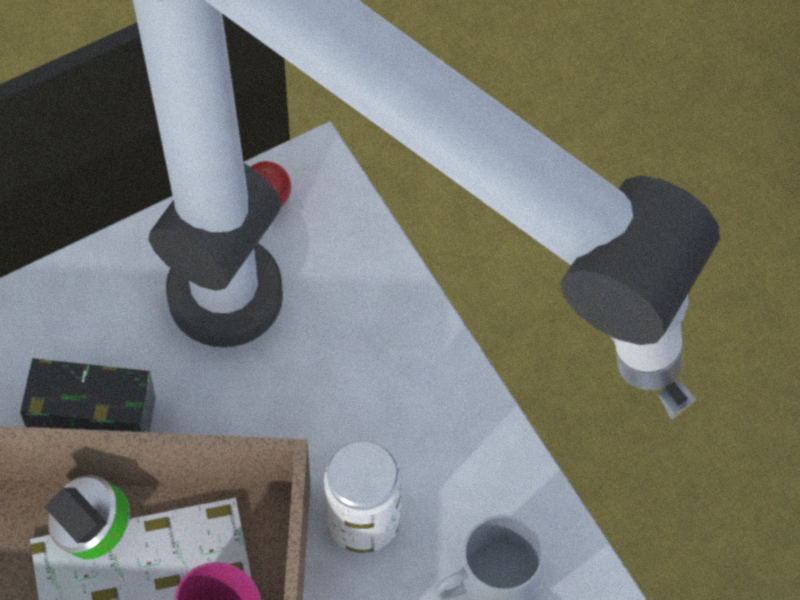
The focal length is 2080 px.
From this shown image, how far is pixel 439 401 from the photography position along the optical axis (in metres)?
2.337

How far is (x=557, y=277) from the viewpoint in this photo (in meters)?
3.452

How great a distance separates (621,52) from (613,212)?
192.7 cm

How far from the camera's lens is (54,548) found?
87.90 inches

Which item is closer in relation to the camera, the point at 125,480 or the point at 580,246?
the point at 580,246

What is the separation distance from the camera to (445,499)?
2.281m

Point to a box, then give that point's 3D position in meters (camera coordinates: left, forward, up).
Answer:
[87, 397], at (0.339, 2.258, -0.106)

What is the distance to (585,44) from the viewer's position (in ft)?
12.043

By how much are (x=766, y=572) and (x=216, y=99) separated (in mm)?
1560

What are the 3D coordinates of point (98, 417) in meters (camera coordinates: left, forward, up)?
(0.326, 2.247, -0.127)

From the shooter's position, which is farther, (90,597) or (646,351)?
(90,597)

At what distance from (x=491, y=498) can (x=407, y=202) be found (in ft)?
4.249

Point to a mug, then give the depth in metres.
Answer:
(497,562), 2.244 metres

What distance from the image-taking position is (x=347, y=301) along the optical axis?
2.395 meters

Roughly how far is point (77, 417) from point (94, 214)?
0.495 m

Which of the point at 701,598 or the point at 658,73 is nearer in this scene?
the point at 701,598

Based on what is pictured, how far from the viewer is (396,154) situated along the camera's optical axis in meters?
3.561

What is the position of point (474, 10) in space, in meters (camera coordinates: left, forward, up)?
(-0.133, 3.702, 0.515)

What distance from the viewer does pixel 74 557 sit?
2.228m
